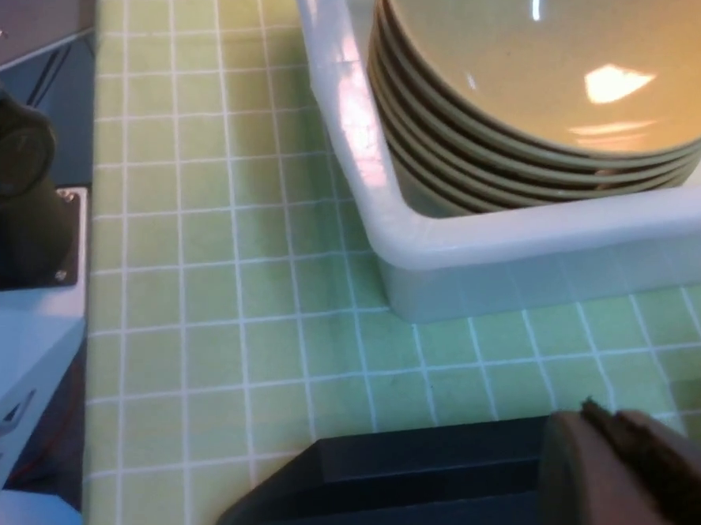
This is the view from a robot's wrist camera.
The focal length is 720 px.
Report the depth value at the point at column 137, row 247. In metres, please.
Approximately 0.520m
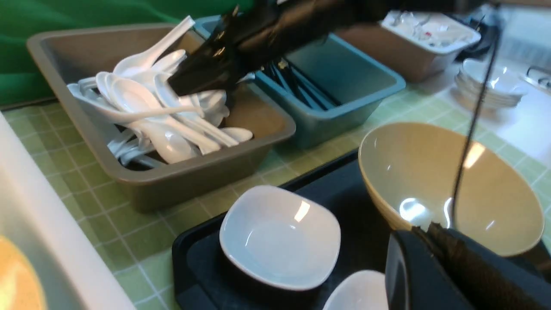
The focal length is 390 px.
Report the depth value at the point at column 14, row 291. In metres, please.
Approximately 0.208m
